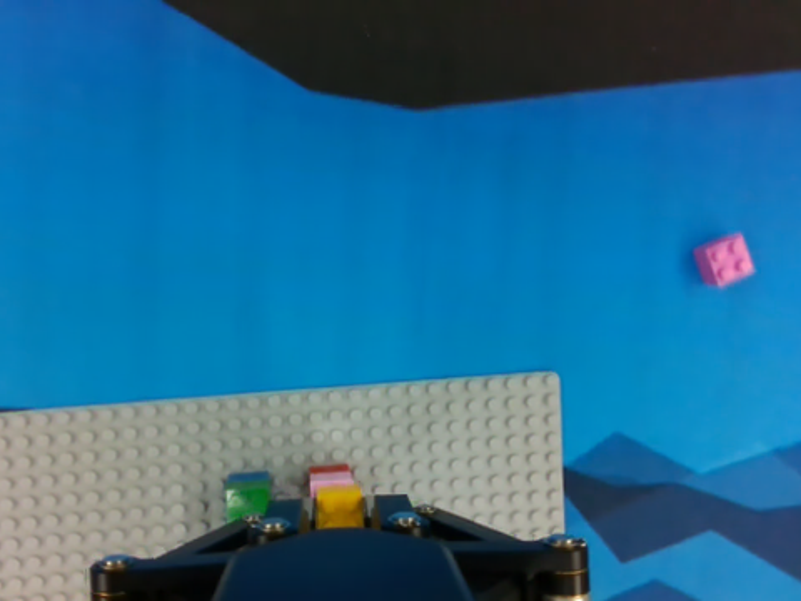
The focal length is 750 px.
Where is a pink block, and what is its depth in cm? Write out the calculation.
Location: (725, 259)
Edges: (717, 241), (731, 282)
Size in pixels = √((731 - 717)² + (282 - 241)²) = 43 px
True size ≈ 1.7 cm
Depth = focal length · true size / size in pixels = 750 · 1.7 / 43 = 29.7 cm
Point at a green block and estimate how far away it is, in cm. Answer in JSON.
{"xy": [246, 493], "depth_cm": 28.1}
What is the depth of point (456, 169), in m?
0.30
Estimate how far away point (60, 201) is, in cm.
28.3
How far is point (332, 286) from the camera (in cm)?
29.6
